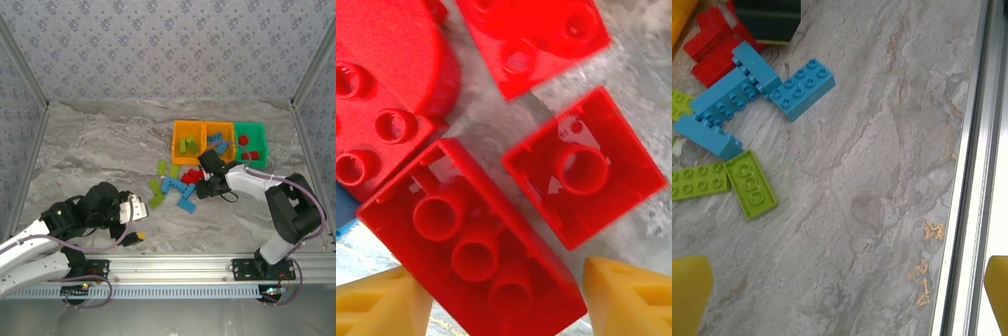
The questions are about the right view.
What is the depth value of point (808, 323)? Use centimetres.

23.4 cm

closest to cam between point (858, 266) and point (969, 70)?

point (858, 266)

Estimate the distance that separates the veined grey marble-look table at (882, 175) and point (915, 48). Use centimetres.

14.9 cm

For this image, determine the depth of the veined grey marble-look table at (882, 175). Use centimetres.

26.3 cm

